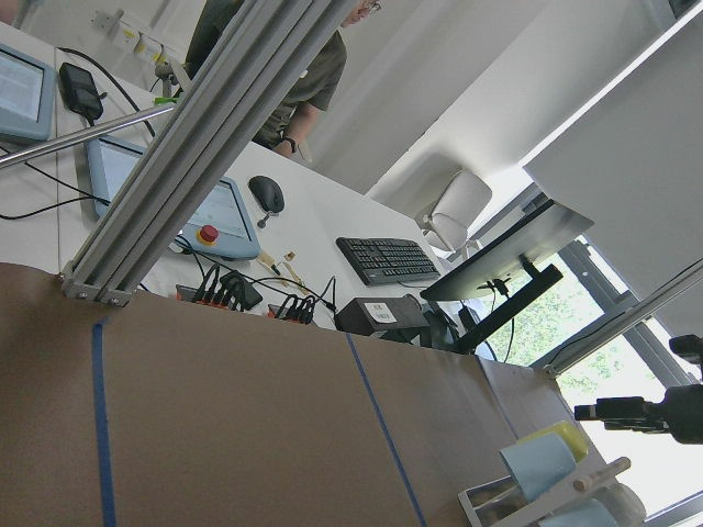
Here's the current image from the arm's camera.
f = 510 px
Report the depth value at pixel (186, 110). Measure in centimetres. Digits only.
41.1
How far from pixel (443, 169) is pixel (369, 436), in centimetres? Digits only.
204.6
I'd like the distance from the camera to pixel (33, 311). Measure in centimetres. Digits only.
48.0
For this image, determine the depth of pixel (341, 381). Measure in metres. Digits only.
0.734
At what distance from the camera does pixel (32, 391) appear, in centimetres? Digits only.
43.3
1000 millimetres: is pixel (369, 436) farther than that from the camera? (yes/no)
No
